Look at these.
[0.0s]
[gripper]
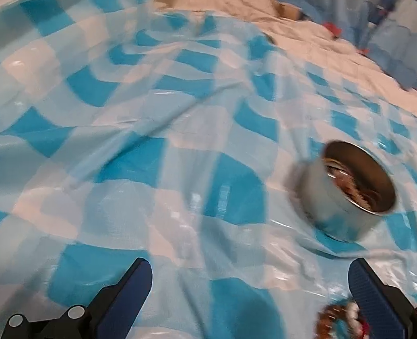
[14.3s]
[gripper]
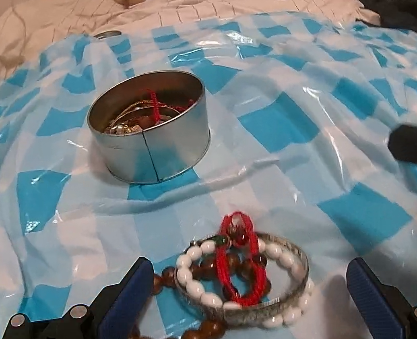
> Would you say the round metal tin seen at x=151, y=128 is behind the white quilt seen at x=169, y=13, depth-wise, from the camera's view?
no
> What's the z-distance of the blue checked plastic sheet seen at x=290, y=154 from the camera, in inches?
I'd estimate 7.7in.
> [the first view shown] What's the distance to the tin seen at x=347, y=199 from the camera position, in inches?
About 7.1in from the camera.
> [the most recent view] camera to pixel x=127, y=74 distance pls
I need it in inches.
The depth is 13.4in.
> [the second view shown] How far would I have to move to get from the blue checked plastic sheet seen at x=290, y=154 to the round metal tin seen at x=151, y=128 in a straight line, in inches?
4.4in or so.
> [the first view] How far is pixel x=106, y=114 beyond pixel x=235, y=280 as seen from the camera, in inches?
Looks like 2.0in.
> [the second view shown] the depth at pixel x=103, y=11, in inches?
29.1in or so.
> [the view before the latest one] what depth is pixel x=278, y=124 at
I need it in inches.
It's 11.6in away.
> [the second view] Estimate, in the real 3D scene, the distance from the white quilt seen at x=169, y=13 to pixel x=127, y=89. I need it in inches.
23.5in or so.
